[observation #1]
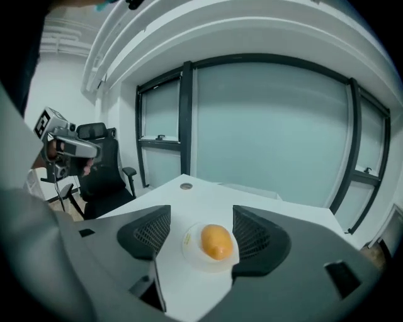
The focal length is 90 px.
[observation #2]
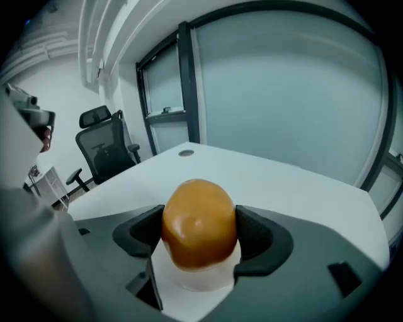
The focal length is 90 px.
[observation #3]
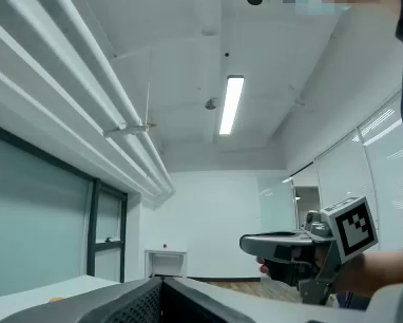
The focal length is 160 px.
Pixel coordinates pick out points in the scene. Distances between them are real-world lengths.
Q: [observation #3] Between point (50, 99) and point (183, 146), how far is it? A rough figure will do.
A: That's roughly 339 centimeters.
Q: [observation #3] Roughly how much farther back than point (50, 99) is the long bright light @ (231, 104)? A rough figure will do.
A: Just about 158 centimeters.
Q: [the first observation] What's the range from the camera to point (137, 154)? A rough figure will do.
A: Estimated at 144 centimeters.
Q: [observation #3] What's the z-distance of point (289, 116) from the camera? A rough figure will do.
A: 384 centimeters from the camera.
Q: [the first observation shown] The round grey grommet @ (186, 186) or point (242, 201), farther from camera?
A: The round grey grommet @ (186, 186) is farther.
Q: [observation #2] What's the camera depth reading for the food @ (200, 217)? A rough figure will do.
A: Estimated at 6 centimeters.
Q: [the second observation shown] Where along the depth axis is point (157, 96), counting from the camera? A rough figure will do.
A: I'd say 107 centimeters.
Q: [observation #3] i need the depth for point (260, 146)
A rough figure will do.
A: 425 centimeters or so.
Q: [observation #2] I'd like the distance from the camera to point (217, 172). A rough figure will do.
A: Maybe 29 centimeters.
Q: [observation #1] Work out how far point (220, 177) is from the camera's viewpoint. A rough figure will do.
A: Roughly 100 centimeters.
